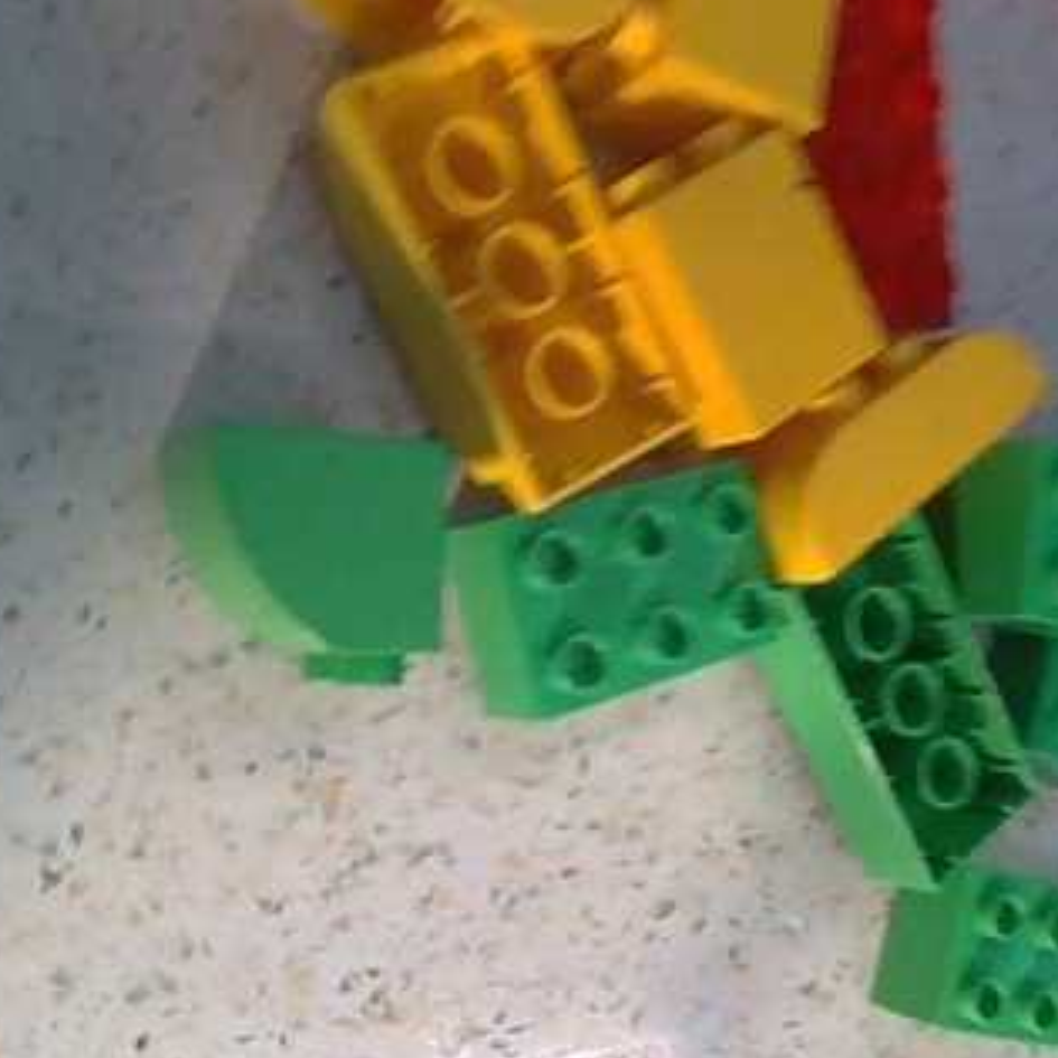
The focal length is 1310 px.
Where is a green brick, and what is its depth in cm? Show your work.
Position in the image: (885, 686)
Opposite edges: (809, 757), (987, 670)
Size in pixels = √((987 − 809)² + (757 − 670)²) = 198 px
Real size ≈ 3.8 cm
Distance from the camera = focal length × real size ÷ size in pixels = 1310 × 3.8 ÷ 198 = 25.1 cm
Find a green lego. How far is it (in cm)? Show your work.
Position in the image: (989, 955)
Opposite edges: (1012, 1040), (1040, 881)
Size in pixels = √((1040 − 1012)² + (1040 − 881)²) = 161 px
Real size ≈ 3.1 cm
Distance from the camera = focal length × real size ÷ size in pixels = 1310 × 3.1 ÷ 161 = 25.2 cm
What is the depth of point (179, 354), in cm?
18.7
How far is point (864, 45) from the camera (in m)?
0.22
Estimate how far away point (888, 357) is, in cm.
21.9
